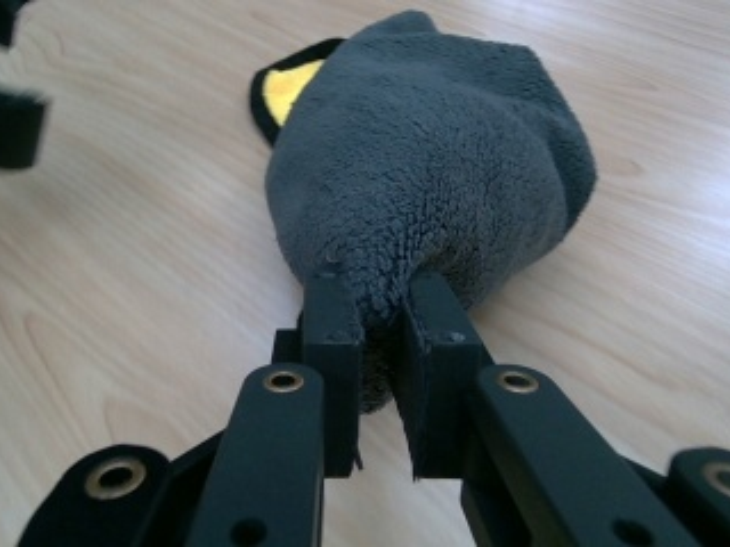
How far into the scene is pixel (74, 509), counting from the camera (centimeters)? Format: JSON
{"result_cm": 4.9}

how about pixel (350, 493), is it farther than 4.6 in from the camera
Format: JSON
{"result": true}

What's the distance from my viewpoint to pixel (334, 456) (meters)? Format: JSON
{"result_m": 0.080}

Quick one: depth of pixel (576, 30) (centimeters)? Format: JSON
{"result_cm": 30.2}

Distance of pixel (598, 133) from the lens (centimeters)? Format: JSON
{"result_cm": 25.0}

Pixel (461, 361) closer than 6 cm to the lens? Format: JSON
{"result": false}

